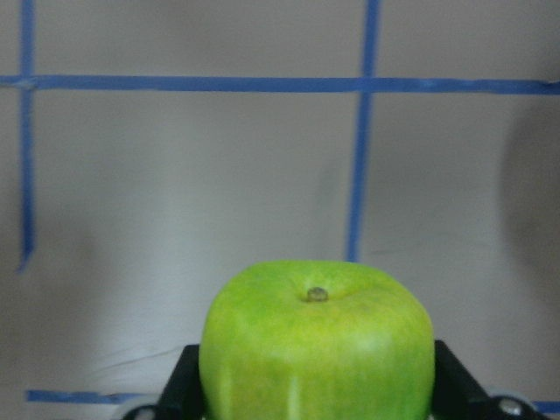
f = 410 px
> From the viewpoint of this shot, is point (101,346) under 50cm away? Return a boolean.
True
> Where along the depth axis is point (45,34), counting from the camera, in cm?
28.8cm
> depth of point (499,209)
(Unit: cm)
29.2cm
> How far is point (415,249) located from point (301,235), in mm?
83mm
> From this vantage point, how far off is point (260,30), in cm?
28.3cm
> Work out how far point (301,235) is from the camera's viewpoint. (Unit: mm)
298mm
